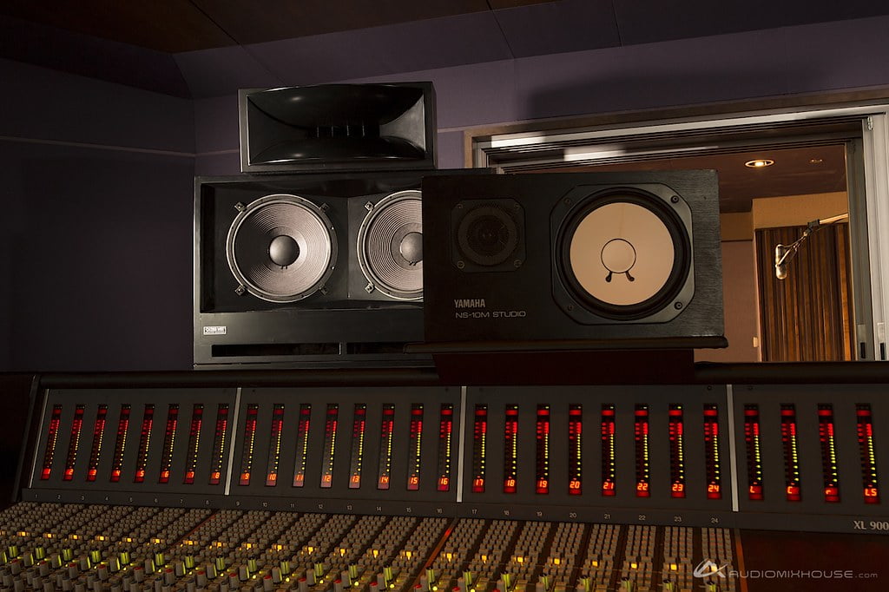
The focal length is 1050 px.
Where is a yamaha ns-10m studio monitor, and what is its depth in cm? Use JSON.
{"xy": [571, 261], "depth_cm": 137.2}
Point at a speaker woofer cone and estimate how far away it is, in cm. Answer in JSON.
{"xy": [624, 253], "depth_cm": 136.3}
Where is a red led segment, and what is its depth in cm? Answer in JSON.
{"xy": [828, 453], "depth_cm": 137.3}
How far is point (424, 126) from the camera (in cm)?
181.4
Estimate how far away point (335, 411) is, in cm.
154.4
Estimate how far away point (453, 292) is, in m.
1.387
